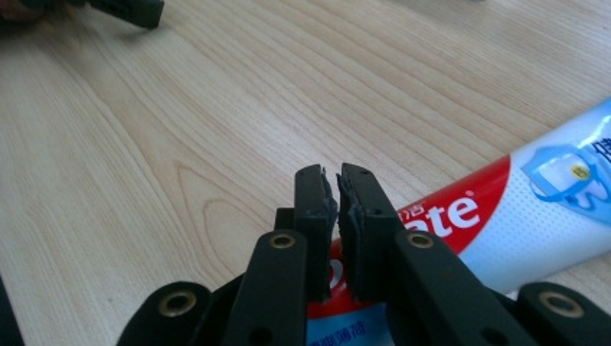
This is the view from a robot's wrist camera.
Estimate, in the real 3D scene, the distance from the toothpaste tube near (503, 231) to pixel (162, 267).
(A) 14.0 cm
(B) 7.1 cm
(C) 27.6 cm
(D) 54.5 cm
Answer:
A
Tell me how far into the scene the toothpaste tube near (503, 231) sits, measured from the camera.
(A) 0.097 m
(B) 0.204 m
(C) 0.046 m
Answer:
A
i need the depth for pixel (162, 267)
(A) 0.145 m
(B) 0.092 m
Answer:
A
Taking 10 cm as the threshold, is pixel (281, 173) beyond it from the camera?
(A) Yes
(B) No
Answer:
A
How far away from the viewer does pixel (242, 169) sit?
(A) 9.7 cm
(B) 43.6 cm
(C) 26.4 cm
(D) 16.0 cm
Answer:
D
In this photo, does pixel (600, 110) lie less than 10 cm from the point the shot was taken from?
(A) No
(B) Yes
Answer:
A
